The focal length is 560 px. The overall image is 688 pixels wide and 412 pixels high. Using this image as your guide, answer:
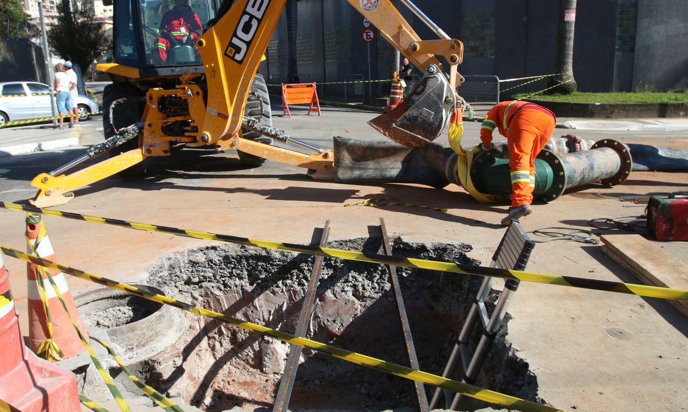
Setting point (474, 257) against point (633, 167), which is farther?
point (633, 167)

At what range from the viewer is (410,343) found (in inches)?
154

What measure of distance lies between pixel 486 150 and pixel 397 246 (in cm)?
189

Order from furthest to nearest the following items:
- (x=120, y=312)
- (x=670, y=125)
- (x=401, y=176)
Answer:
1. (x=670, y=125)
2. (x=401, y=176)
3. (x=120, y=312)

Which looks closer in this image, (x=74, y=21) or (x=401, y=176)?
(x=401, y=176)

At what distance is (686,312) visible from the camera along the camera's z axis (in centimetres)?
380

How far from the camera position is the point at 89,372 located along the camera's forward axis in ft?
11.6

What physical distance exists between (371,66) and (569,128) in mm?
12416

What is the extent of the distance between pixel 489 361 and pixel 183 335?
2.57 metres

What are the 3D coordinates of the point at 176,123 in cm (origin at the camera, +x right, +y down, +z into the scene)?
(-241, -119, 807)

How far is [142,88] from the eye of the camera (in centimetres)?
853

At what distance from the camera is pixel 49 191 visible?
721cm

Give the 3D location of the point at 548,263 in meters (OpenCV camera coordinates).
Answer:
(1.75, 0.49, 4.80)

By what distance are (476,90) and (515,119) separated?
15168mm

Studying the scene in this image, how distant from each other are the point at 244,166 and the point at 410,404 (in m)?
6.16

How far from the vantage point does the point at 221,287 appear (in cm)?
545

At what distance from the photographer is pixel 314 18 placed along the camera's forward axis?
96.5ft

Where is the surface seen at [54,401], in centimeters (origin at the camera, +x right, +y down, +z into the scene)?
(-138, 93, 265)

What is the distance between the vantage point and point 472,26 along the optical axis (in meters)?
22.3

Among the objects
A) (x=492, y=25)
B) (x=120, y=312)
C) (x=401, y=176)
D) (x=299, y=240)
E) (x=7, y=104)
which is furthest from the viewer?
(x=492, y=25)

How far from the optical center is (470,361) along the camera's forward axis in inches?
149

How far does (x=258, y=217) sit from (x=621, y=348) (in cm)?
413

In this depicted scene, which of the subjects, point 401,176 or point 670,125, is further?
point 670,125
